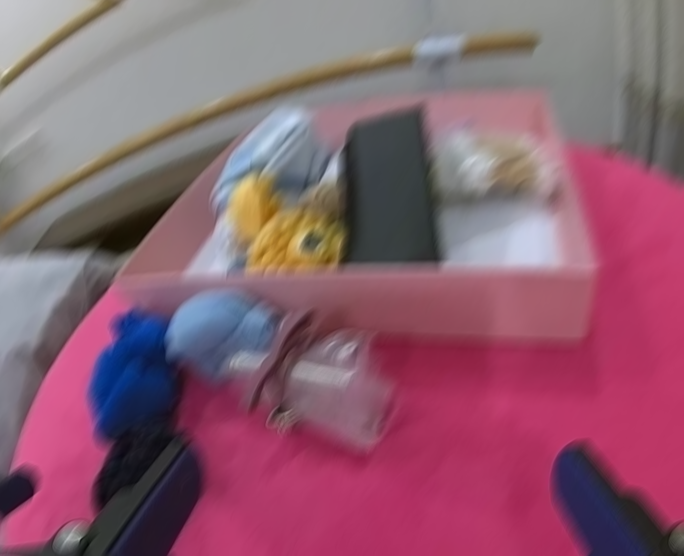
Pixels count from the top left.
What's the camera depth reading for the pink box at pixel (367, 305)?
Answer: Around 7.8 inches.
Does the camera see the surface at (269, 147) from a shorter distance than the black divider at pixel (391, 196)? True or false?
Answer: False.
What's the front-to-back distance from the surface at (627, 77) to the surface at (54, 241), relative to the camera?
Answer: Around 11.4 inches.
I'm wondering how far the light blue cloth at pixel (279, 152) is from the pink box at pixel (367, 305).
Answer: Around 6.1 inches.
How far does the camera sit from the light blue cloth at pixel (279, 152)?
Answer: Around 11.6 inches.
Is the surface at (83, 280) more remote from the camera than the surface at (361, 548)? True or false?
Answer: True.
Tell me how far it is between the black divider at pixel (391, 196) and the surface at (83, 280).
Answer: Around 22.2 inches.
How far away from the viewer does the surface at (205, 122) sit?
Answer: Around 43.2 inches.
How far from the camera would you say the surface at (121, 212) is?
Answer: Around 51.4 inches.
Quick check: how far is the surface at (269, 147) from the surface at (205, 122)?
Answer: Around 36.8 inches.
